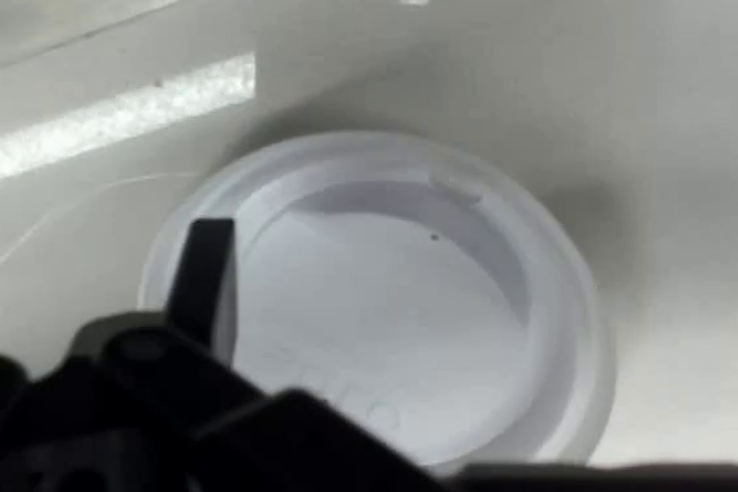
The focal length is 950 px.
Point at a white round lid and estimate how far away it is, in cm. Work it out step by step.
Location: (382, 319)
Opposite edges: (197, 189), (612, 389)
Apparent size = √((612 - 197)² + (389 - 189)²) = 461 px
Actual size ≈ 9.2 cm
Distance from the camera = focal length × actual size / apparent size = 950 × 9.2 / 461 = 19.0 cm
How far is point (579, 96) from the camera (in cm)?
17.9
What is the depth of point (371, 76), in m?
0.184
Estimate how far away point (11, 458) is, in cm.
10.1
